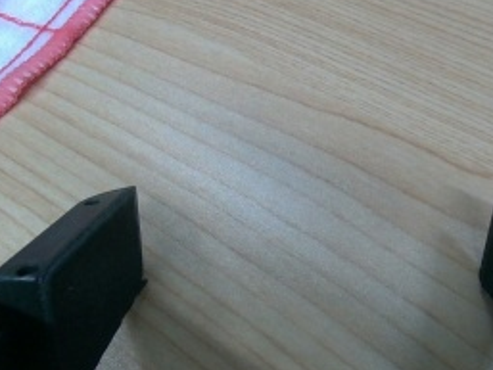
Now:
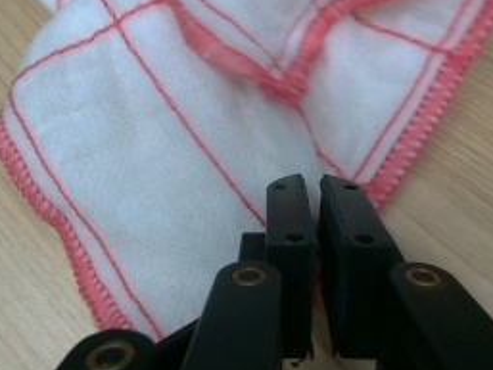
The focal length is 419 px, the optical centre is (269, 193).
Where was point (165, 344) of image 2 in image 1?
on the gripper
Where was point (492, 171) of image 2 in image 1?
[226, 4]
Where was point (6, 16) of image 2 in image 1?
out of view
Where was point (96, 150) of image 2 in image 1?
out of view
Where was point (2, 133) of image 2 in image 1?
out of view
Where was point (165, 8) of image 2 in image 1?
out of view
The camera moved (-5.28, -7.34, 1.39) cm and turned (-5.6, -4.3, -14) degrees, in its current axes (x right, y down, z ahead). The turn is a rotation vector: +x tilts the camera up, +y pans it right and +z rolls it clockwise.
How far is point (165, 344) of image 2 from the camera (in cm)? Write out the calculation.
Match in image 1: it moves with the camera, so can't triangulate
Depth: about 6.4 cm
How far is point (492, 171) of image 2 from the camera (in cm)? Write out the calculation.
Match in image 1: (226, 4)
Lens distortion: small
With the camera's turn undone = (226, 4) rotated by (5.6, 4.3, 14) degrees = (310, -48)
Disparity in y = -48 - 171 = -219 px
Pixels from centre = -48 - 193 = -241 px
Depth = (focal length * move down - pixels from centre * move ahead) / disparity = (419 * (-7.34) - (-241) * 1.39) / (-219) = (-3075.46 - (-334.99)) / (-219) = -2740.47 / (-219) = 12.5 cm
